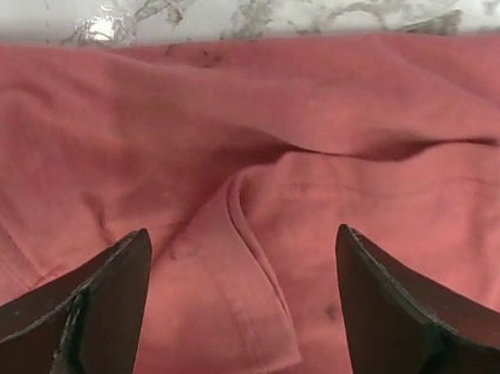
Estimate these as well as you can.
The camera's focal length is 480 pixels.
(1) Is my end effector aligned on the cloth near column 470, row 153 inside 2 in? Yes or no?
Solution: No.
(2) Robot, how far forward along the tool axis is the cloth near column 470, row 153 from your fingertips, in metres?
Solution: About 0.038 m, forward only.
